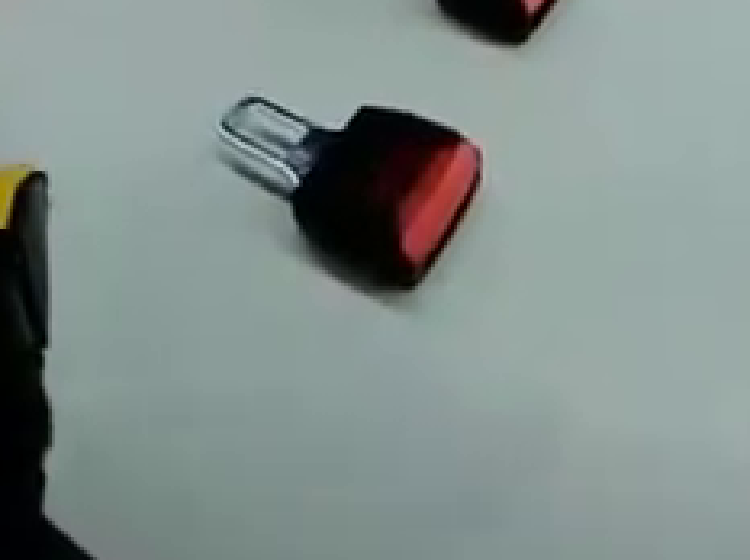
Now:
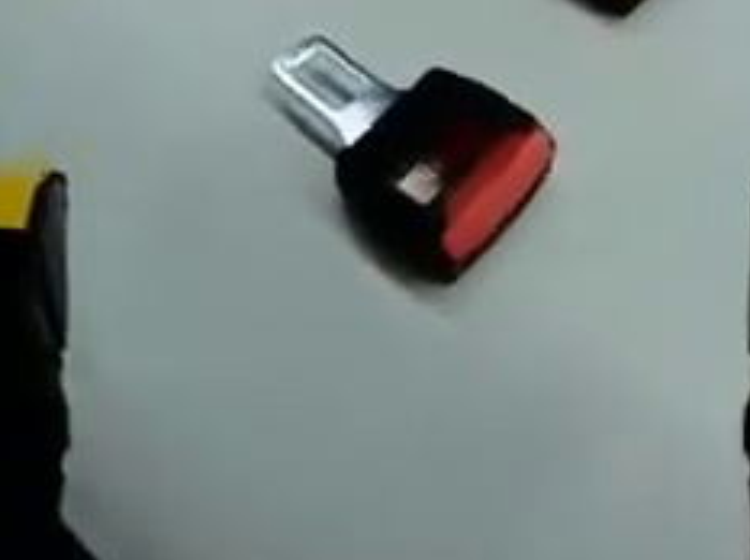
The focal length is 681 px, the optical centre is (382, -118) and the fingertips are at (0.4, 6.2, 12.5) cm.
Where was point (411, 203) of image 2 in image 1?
[365, 221]
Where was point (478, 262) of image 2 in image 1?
[432, 267]
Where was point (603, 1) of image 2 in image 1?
[500, 34]
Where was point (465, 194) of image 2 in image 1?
[411, 209]
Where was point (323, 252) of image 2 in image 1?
[283, 278]
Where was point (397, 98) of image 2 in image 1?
[334, 137]
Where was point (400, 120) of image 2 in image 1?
[341, 155]
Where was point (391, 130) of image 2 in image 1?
[333, 165]
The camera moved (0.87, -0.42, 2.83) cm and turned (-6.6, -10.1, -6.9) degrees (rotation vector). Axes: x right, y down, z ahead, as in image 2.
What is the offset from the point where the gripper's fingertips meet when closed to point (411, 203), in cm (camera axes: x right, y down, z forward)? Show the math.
Same point in image 1: (365, 221)
Lens distortion: too large to triangulate
Depth by eye: about 16.0 cm
Right of the camera: about 0.7 cm
Down from the camera: about 8.2 cm
From the fingertips = (right, down, depth) - fingertips = (0.7, 8.2, 16.0) - (0.4, 6.2, 12.5) = (0.3, 2.0, 3.5) cm
Between the fingers? no
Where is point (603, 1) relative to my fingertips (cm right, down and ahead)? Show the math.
Same point in image 1: (500, 34)
Lens distortion: too large to triangulate
Depth by eye: about 23.4 cm
Right of the camera: about 8.0 cm
Down from the camera: about 4.3 cm
From the fingertips = (right, down, depth) - fingertips = (8.0, 4.3, 23.4) - (0.4, 6.2, 12.5) = (7.6, -1.9, 10.9) cm
Between the fingers? no
